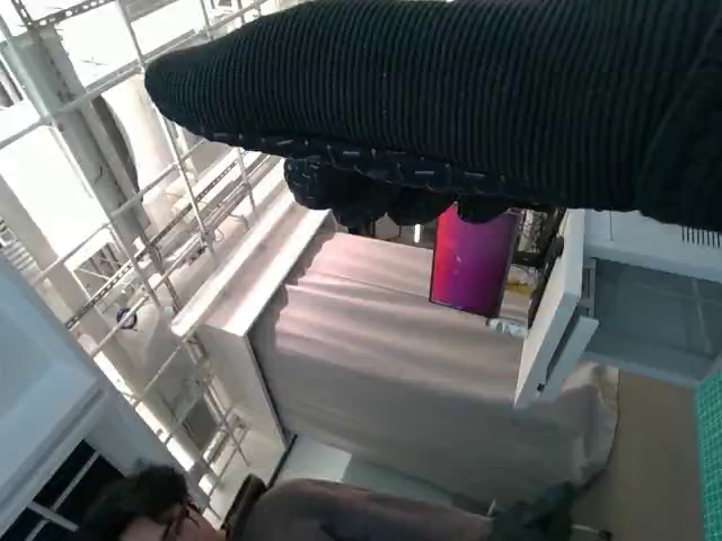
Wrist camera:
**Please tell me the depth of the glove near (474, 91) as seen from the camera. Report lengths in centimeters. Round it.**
6 cm

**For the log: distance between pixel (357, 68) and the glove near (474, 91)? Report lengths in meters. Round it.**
0.02 m

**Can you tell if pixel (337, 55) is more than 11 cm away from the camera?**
no

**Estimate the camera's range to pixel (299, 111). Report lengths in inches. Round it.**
3 in

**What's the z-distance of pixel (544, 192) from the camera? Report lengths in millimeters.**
66 mm

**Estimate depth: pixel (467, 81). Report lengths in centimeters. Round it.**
6 cm

